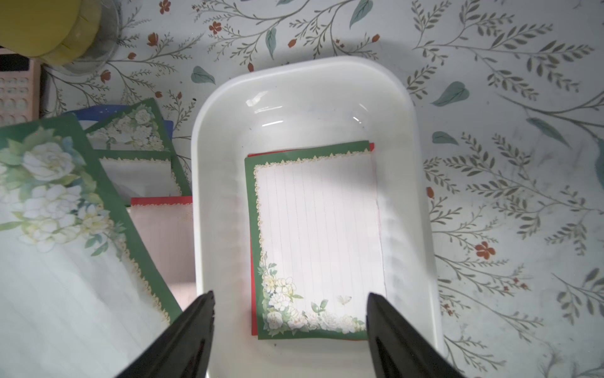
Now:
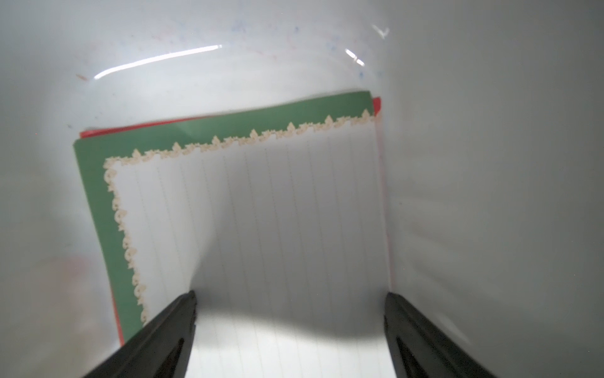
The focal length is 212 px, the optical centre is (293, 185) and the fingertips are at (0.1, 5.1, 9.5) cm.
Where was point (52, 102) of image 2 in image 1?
[239, 141]
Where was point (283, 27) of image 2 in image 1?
[328, 109]
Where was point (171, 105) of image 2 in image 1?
[282, 143]
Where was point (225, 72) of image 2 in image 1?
[304, 129]
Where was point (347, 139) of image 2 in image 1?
[357, 161]
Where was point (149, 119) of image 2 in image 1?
[273, 149]
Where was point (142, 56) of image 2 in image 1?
[272, 121]
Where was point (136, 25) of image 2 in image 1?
[272, 109]
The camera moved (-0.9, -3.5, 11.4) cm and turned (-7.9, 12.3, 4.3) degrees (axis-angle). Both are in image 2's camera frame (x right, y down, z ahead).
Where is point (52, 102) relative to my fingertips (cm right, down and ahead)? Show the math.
Match in image 1: (239, 141)
Lens distortion: small
Corrected for the turn = (239, 141) rotated by (7.9, -12.3, -4.3) degrees = (179, 111)
Shift in x = 179 - 52 = 127 px
Pixels from centre = 179 - 293 = -114 px
Depth = (focal length * move right - pixels from centre * move ahead) / shift = (212 * (-0.9) - (-114) * 11.4) / 127 = (-190.8 - (-1299.6)) / 127 = 1108.8 / 127 = 8.7 cm
Right of the camera: about -10.0 cm
Down from the camera: about -3.2 cm
From the fingertips = (right, down, depth) - fingertips = (-10.0, -3.2, 8.7) - (0.1, 5.1, 9.5) = (-10.1, -8.3, -0.8) cm
Between the fingers? no
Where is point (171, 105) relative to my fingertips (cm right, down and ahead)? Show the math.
Match in image 1: (282, 143)
Lens distortion: small
Corrected for the turn = (282, 143) rotated by (7.9, -12.3, -4.3) degrees = (229, 112)
Shift in x = 229 - 171 = 58 px
Pixels from centre = 229 - 293 = -64 px
Depth = (focal length * move right - pixels from centre * move ahead) / shift = (212 * (-0.9) - (-64) * 11.4) / 58 = (-190.8 - (-729.6)) / 58 = 538.8 / 58 = 9.3 cm
Right of the camera: about -5.3 cm
Down from the camera: about -3.3 cm
From the fingertips = (right, down, depth) - fingertips = (-5.3, -3.3, 9.3) - (0.1, 5.1, 9.5) = (-5.4, -8.4, -0.2) cm
Between the fingers? no
